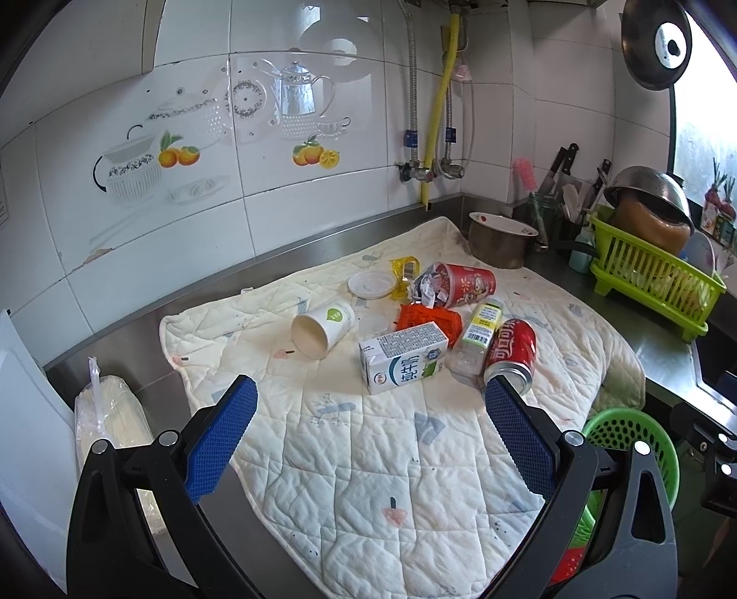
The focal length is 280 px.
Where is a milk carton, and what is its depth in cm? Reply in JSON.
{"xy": [405, 356], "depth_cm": 33.4}
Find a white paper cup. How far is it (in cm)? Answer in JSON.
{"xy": [323, 325], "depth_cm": 38.1}
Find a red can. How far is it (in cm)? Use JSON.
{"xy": [510, 356], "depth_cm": 31.0}
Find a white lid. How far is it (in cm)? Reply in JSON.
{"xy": [367, 284], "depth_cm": 56.9}
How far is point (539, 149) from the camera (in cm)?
73.2
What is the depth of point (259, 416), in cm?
31.9
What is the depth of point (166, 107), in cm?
24.7
